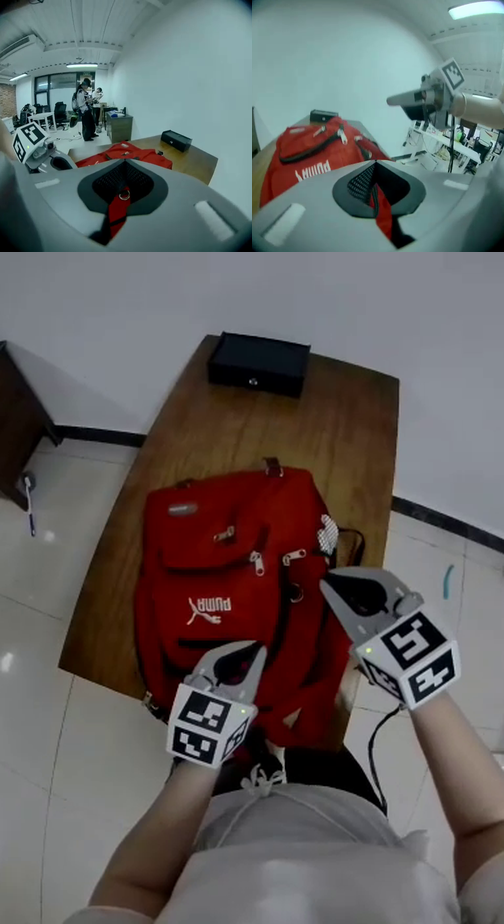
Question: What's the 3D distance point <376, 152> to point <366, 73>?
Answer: 85.9 cm

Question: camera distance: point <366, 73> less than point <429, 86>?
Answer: no

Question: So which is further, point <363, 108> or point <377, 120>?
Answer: point <377, 120>

